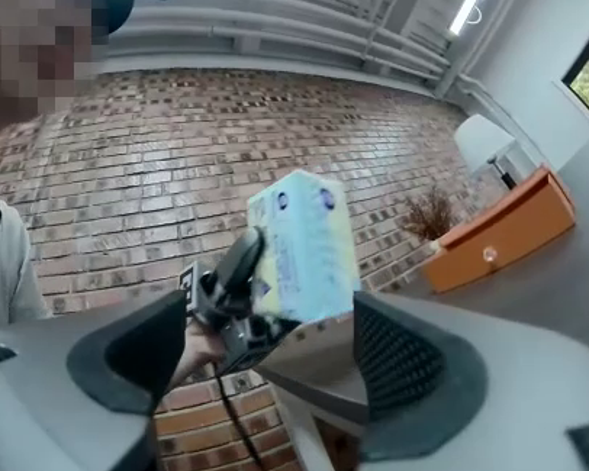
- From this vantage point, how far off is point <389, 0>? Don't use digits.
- One hundred thirty-nine centimetres.
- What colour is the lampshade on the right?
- White
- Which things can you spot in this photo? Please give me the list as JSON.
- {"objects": ["gripper jaws", "light blue and yellow package", "second gripper-like device", "black cable", "brick wall", "lamp", "dried plant", "orange drawer unit", "person", "ceiling pipes", "ceiling light", "window"]}
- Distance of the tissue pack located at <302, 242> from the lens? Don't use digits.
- Eighteen centimetres.
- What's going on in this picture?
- A pale package is held up by a dark gripper-like device between the jaws of the camera's own gripper, in a room with a brick wall and a person at the left edge.
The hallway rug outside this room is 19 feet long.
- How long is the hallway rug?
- The hallway rug is 19 feet long.
